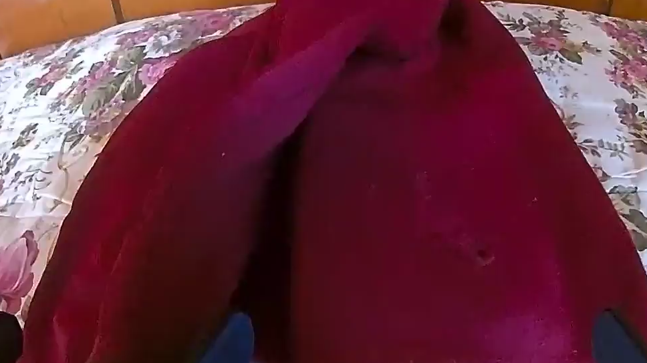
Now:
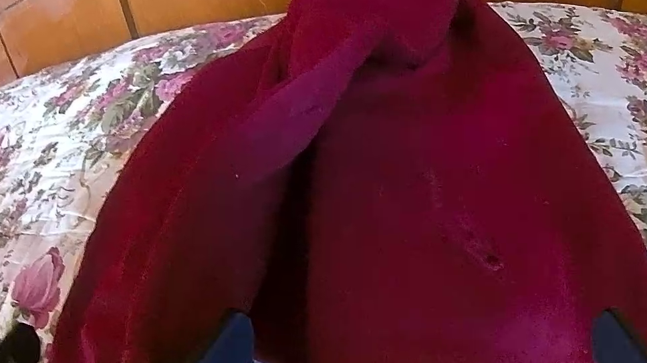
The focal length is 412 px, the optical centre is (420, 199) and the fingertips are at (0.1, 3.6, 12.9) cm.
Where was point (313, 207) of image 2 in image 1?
[298, 197]
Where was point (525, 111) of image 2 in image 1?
[514, 109]
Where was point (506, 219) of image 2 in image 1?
[494, 212]
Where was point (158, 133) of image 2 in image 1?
[139, 118]
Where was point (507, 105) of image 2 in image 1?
[496, 99]
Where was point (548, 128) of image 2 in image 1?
[538, 127]
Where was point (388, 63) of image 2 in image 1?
[377, 55]
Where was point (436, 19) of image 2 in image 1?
[427, 13]
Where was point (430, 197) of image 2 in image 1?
[419, 190]
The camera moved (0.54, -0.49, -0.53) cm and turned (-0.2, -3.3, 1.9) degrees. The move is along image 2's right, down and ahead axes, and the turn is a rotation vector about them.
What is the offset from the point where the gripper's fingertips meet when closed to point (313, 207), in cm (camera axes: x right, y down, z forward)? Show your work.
Match in image 1: (298, 197)
Lens distortion: small
With the camera's turn undone = (298, 197) rotated by (0.2, 3.3, -1.9) degrees = (323, 199)
Parallax in x = 323 − 313 = 10 px
Pixels from centre = 323 − 420 = -97 px
Depth = (focal length × move right − pixels from centre × move ahead) / parallax = (412 × 0.54 − (-97) × (-0.53)) / 10 = (222.48 − 51.41) / 10 = 171.07 / 10 = 17.1 cm
Right of the camera ≈ -4.6 cm
Down from the camera ≈ 0.3 cm
From the fingertips = (right, down, depth) − fingertips = (-4.6, 0.3, 17.1) − (0.1, 3.6, 12.9) = (-4.7, -3.3, 4.2) cm
Between the fingers? no
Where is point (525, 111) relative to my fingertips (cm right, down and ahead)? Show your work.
Match in image 1: (514, 109)
Lens distortion: small
With the camera's turn undone = (514, 109) rotated by (0.2, 3.3, -1.9) degrees = (536, 103)
Parallax in x = 536 − 525 = 11 px
Pixels from centre = 536 − 420 = 116 px
Depth = (focal length × move right − pixels from centre × move ahead) / parallax = (412 × 0.54 − 116 × (-0.53)) / 11 = (222.48 − (-61.48)) / 11 = 283.96 / 11 = 25.8 cm
Right of the camera ≈ 6.8 cm
Down from the camera ≈ -5.7 cm
From the fingertips = (right, down, depth) − fingertips = (6.8, -5.7, 25.8) − (0.1, 3.6, 12.9) = (6.7, -9.3, 12.9) cm
Between the fingers? no
